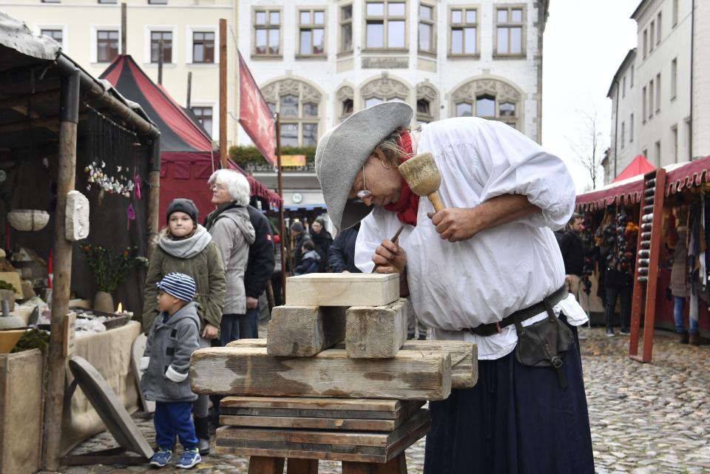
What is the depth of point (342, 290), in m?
1.95
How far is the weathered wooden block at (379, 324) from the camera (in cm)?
187.6
